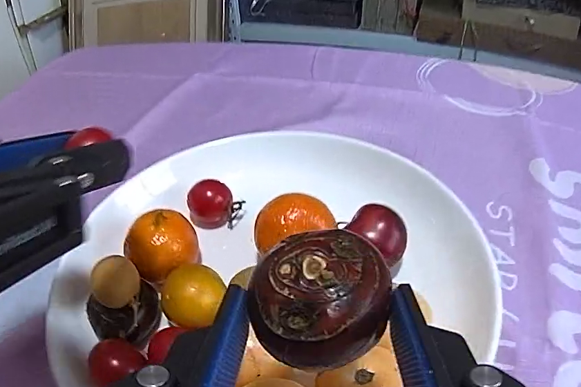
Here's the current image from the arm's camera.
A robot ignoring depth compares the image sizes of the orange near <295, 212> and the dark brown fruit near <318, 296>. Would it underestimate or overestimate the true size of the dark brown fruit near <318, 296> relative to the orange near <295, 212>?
Overestimate

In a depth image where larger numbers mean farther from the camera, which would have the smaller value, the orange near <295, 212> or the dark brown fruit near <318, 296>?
The dark brown fruit

